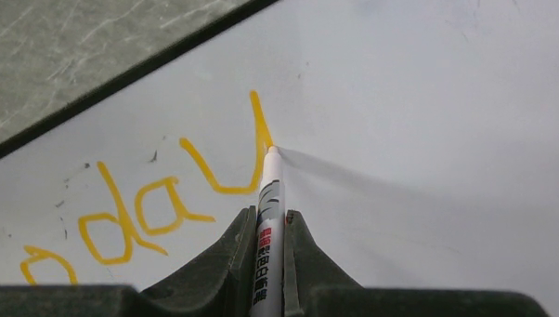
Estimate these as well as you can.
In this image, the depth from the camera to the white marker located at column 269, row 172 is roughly 164 millimeters.
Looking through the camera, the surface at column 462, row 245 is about 211 millimeters away.
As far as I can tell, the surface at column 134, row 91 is 170 millimeters from the camera.
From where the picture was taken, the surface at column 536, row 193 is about 196 millimeters away.
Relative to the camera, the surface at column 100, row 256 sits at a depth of 207 millimeters.
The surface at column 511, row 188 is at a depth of 195 millimeters.
